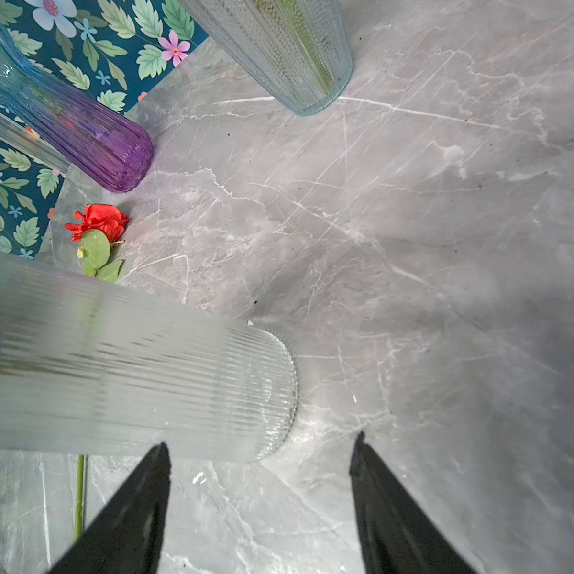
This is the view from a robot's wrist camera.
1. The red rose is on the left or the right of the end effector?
Left
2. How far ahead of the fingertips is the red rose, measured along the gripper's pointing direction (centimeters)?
37.8 centimeters
